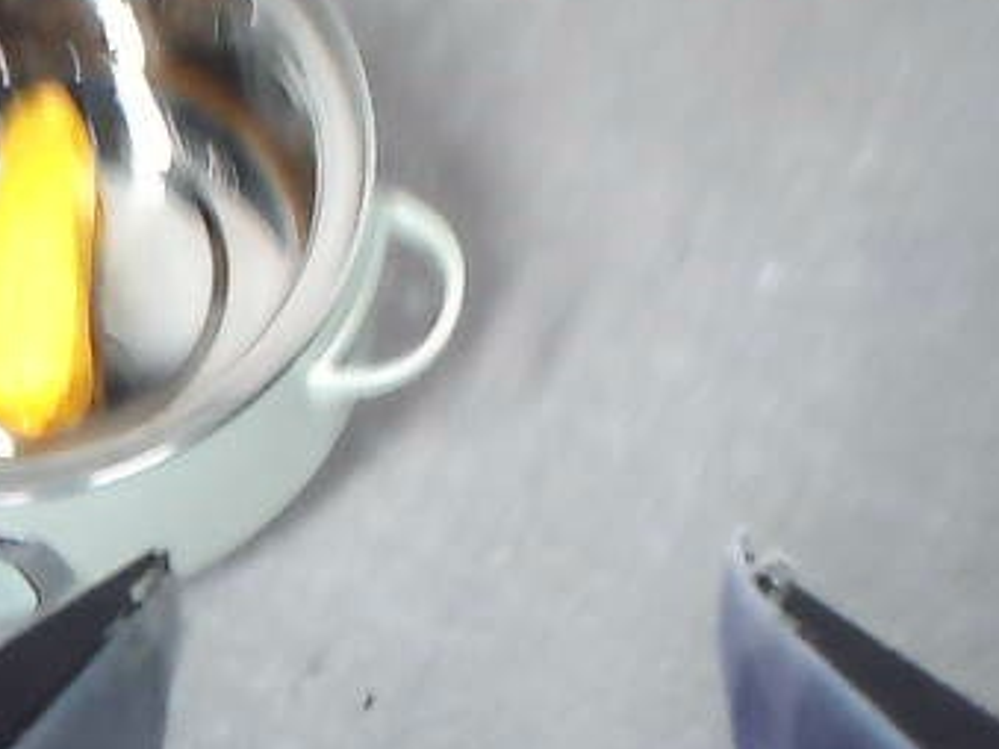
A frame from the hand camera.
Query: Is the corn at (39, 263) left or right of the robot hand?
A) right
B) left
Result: B
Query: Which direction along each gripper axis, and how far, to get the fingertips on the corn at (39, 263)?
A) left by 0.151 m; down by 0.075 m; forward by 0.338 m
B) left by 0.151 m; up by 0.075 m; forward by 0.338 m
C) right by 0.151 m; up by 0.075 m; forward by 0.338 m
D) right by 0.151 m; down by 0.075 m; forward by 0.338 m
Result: A
